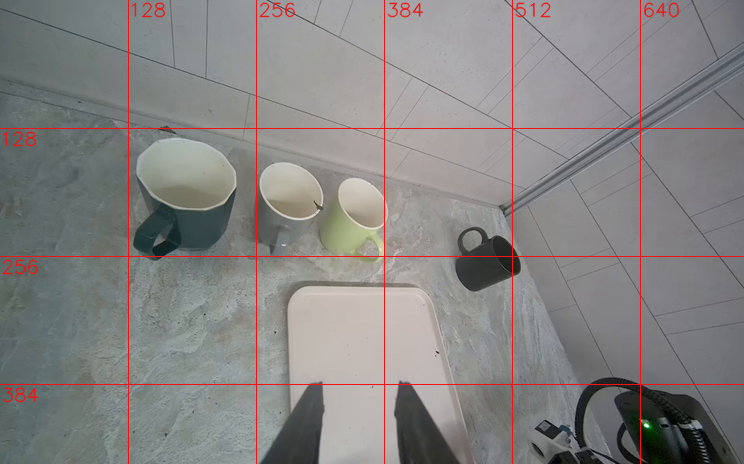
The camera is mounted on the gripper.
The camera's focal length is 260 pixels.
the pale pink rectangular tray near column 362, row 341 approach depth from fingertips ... 0.231 meters
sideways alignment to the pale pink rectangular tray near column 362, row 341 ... right 0.009 meters
